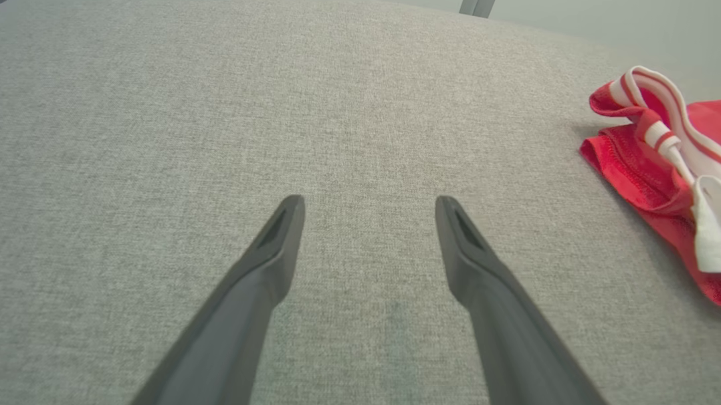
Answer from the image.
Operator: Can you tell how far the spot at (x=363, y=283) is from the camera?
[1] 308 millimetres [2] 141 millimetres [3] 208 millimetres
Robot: 2
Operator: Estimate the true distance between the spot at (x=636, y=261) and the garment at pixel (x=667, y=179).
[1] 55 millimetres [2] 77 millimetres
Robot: 1
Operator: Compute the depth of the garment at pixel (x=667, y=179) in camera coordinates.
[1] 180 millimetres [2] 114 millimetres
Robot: 1
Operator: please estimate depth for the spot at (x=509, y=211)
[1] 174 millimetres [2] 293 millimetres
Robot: 1
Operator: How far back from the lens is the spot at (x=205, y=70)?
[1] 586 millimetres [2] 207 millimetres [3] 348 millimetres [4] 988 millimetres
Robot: 2
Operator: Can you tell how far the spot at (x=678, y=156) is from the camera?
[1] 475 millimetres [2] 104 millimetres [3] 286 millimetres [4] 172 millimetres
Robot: 4
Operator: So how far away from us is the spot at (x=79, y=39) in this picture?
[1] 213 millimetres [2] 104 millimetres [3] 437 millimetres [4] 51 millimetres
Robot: 1
